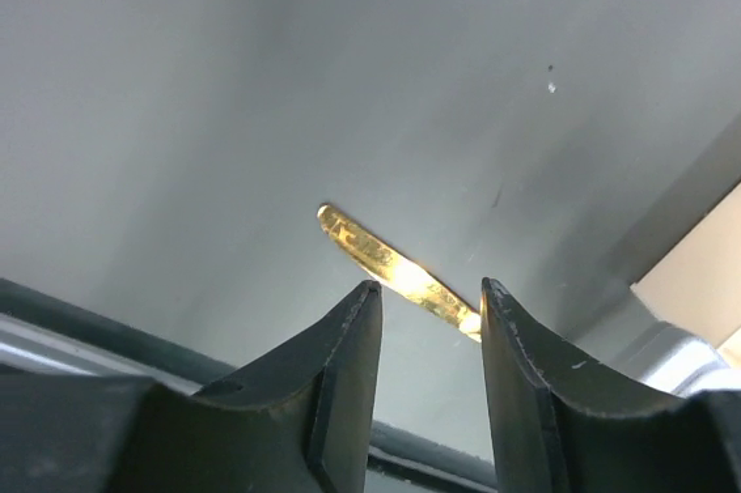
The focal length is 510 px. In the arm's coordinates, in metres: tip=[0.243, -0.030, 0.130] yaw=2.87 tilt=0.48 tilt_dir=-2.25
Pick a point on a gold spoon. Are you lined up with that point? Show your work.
Gold spoon: pixel (390, 268)
Going straight down, the gripper lands at: (383, 165)
Gap right in the picture ≈ 0.001 m
Gap up in the picture ≈ -0.061 m
Picture right, in the arm's axes = (cos(yaw), sin(yaw)) = (cos(2.87), sin(2.87)) = (-0.963, 0.268)
Picture up, in the arm's axes = (-sin(yaw), cos(yaw)) = (-0.268, -0.963)
Move = gap right · picture right + gap up · picture up = 0.001 · (-0.963, 0.268) + (-0.061) · (-0.268, -0.963) = (0.015, 0.059) m
Target = tip + move = (0.243, -0.030) + (0.015, 0.059) = (0.258, 0.029) m
Length of the move = √(0.015² + 0.059²) = 0.061 m
Lined up (within 0.02 m)? 0.061 ≥ 0.02, so no
